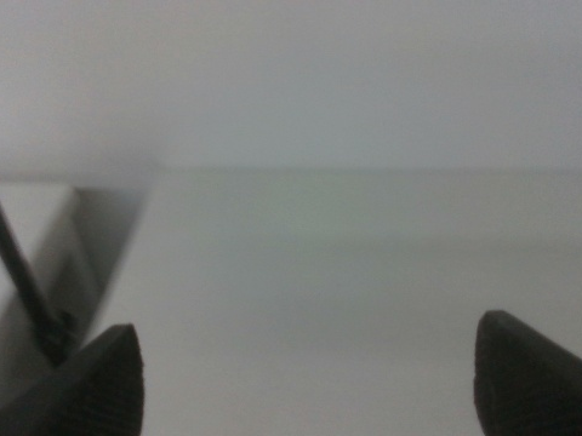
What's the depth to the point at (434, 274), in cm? 54.8 cm
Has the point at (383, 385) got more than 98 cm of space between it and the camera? no
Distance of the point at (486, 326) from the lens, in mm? 111 mm
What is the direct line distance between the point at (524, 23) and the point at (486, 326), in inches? 21.1 in
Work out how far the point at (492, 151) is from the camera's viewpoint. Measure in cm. 65.5 cm
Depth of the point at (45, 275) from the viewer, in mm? 652 mm
